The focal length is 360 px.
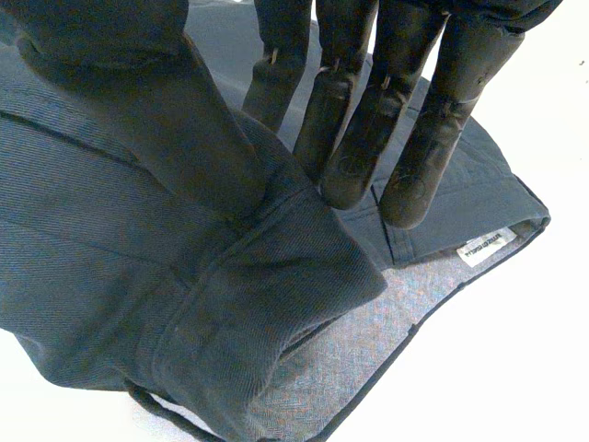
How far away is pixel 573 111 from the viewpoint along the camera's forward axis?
1.708 ft

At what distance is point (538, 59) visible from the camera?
53.4cm

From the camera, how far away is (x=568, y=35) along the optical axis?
0.506 metres

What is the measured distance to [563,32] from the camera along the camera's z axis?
509mm
